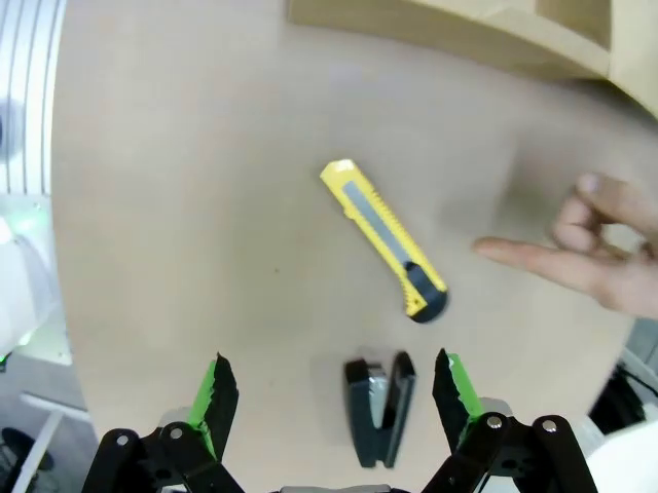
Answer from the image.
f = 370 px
<question>How far is pixel [130, 299] away from pixel [508, 381], in centimeters? Format: JSON</question>
<answer>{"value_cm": 35.3}</answer>
<question>Where along the depth axis is pixel [130, 299], counting from the camera, in centimeters? Format: JSON</question>
<answer>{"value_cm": 25.8}</answer>
<question>Find the distance between the black stapler at [380, 406] and the camera. In centimeters, please. Format: JSON</question>
<answer>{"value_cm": 29.1}</answer>
<question>Please compare pixel [508, 381] and pixel [398, 172] and say which is nearer to the camera. Format: JSON</question>
<answer>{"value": "pixel [398, 172]"}</answer>
<question>How far does the camera sit from pixel [146, 43], in centimeters? Format: JSON</question>
<answer>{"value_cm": 19.7}</answer>
<question>Distance of pixel [543, 116] from the lens, in centimeters? Format: JSON</question>
<answer>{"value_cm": 24.5}</answer>
<question>Which one is closer to the lens, pixel [397, 165] or pixel [7, 301], in this image? Format: JSON</question>
<answer>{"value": "pixel [397, 165]"}</answer>
